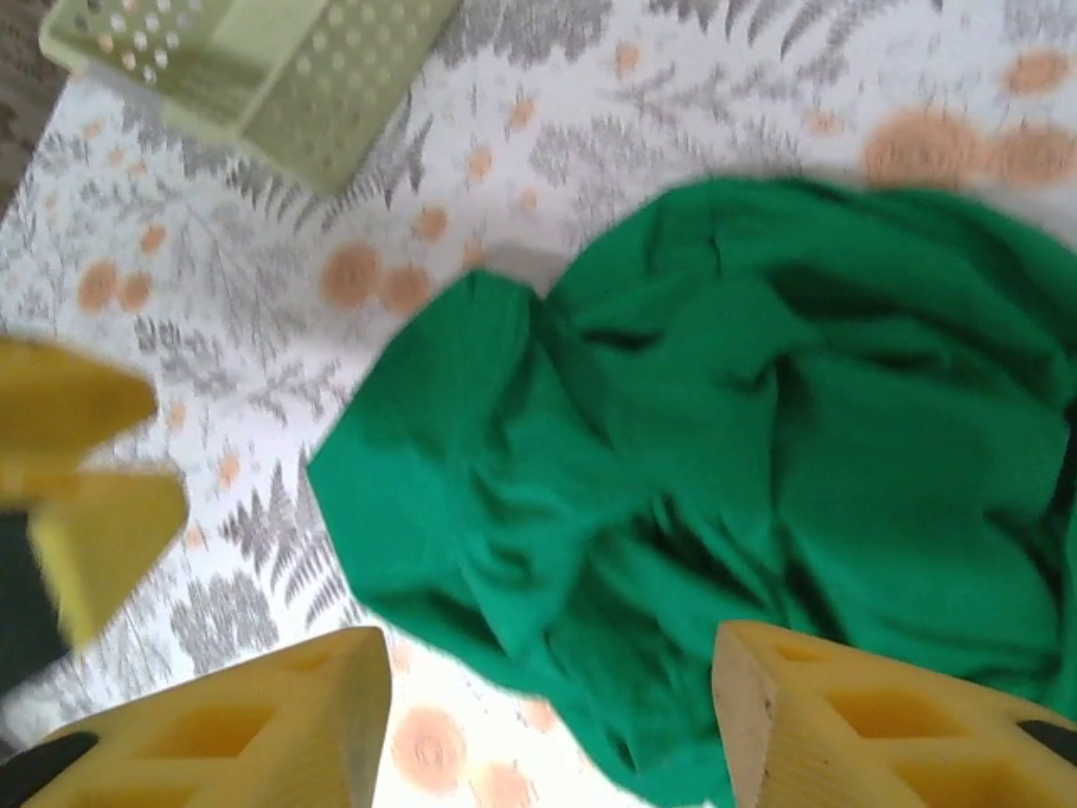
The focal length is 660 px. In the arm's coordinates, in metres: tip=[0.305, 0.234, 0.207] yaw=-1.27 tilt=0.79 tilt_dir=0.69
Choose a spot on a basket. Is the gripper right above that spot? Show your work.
Basket: pixel (297, 83)
Going straight down, the gripper lands at: (693, 618)
Error right in the image ~ -0.174 m
Error up in the image ~ 0.256 m
Image right, in the arm's axes = (cos(yaw), sin(yaw)) = (cos(-1.27), sin(-1.27)) = (0.296, -0.955)
Image up, in the arm's axes = (-sin(yaw), cos(yaw)) = (0.955, 0.296)
Move = error right * image right + error up * image up = -0.174 * (0.296, -0.955) + 0.256 * (0.955, 0.296) = (0.193, 0.242) m
Goal = tip + move = (0.305, 0.234) + (0.193, 0.242) = (0.498, 0.476) m
Distance to move = sqrt(0.193**2 + 0.242**2) = 0.310 m
Lined up (within 0.02 m)? 0.310 >= 0.02, so no
